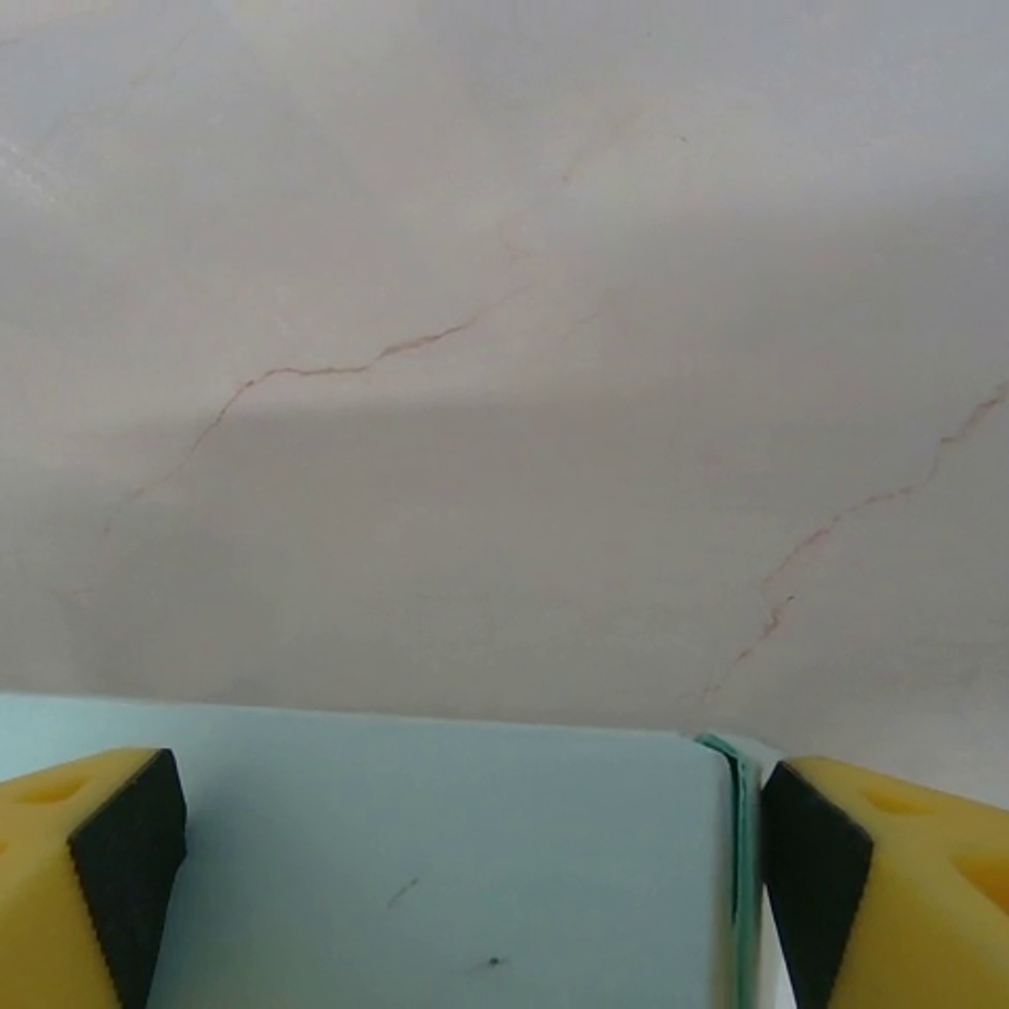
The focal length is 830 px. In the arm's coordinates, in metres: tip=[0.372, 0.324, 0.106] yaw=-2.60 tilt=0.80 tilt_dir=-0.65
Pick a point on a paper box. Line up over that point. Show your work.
Paper box: at (427, 831)
Going straight down, the gripper lands at: (474, 800)
Gap right in the image ≈ -0.003 m
Gap up in the image ≈ -0.003 m
Image right, in the arm's axes = (cos(yaw), sin(yaw)) = (cos(-2.60), sin(-2.60)) = (-0.857, -0.516)
Image up, in the arm's axes = (-sin(yaw), cos(yaw)) = (0.516, -0.857)
Move = gap right × image right + gap up × image up = -0.003 × (-0.857, -0.516) + (-0.003) × (0.516, -0.857) = (0.001, 0.004) m
Goal = tip + move = (0.372, 0.324) + (0.001, 0.004) = (0.373, 0.328) m
Distance to move = √(0.001² + 0.004²) = 0.004 m
Lined up before moving (within 0.02 m)? 0.004 < 0.02, so yes
